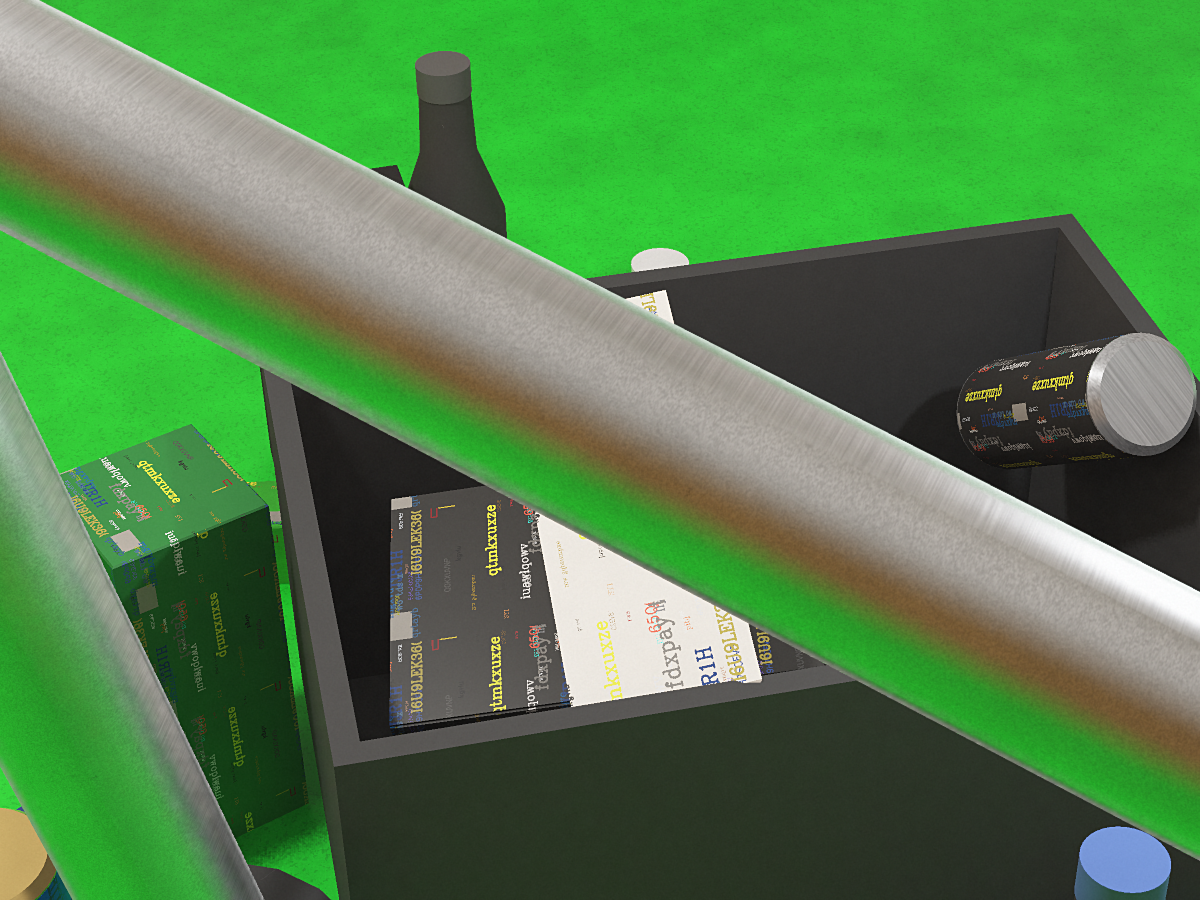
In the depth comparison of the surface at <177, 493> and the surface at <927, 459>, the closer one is the surface at <927, 459>.
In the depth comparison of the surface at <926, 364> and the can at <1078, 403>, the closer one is the can at <1078, 403>.
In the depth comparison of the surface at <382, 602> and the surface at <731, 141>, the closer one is the surface at <382, 602>.
